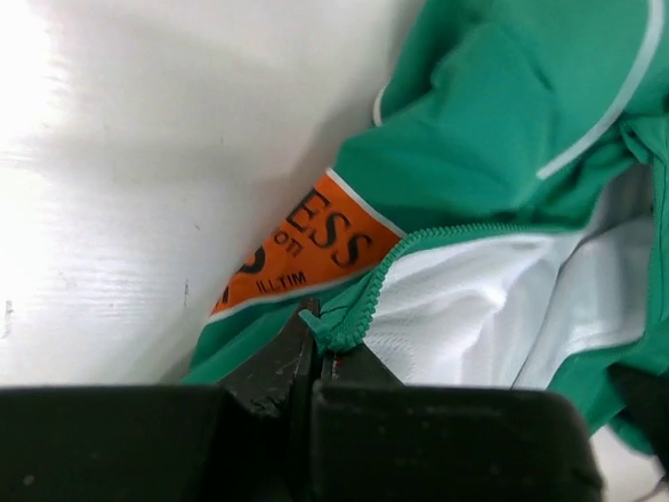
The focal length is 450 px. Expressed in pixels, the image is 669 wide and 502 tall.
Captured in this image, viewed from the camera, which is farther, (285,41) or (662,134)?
(662,134)

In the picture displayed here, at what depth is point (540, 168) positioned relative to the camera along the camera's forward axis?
19.4cm

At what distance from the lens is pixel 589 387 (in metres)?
0.316

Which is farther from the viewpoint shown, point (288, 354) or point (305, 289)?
point (305, 289)

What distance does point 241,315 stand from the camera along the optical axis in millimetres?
184

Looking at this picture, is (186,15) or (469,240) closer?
(186,15)

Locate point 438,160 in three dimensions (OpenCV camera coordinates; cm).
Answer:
(4.2, -3.6, 18.0)

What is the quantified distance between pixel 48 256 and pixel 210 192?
0.062 meters

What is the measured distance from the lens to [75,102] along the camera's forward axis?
14.9cm

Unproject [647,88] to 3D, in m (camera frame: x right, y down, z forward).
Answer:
(0.144, -0.075, 0.203)

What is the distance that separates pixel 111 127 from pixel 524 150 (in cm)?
15.7

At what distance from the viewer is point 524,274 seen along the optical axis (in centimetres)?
23.9

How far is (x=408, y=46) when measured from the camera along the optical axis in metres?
0.183

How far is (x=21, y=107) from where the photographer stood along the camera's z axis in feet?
0.471

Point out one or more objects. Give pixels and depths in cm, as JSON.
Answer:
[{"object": "orange label", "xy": [304, 252], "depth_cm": 18.2}, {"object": "zipper teeth", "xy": [442, 233], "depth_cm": 18.5}]

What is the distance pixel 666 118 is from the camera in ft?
0.699

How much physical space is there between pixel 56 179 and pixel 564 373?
1.018 feet

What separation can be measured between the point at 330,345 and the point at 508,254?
0.147 meters
